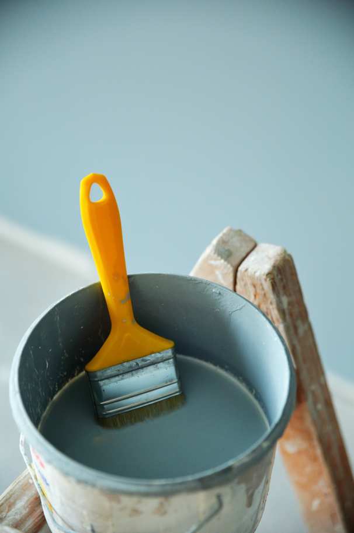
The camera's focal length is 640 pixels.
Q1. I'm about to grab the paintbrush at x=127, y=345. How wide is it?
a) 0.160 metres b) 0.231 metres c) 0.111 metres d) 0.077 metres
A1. d

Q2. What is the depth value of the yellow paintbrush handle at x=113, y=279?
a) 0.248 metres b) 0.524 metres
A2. b

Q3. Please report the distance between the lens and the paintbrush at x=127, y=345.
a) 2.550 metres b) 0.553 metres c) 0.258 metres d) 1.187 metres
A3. b

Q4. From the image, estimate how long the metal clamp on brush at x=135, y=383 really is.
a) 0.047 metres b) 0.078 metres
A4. b

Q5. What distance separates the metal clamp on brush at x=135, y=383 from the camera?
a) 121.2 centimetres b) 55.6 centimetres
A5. b

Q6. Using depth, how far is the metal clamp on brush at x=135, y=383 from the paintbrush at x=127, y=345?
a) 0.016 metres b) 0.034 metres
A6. b

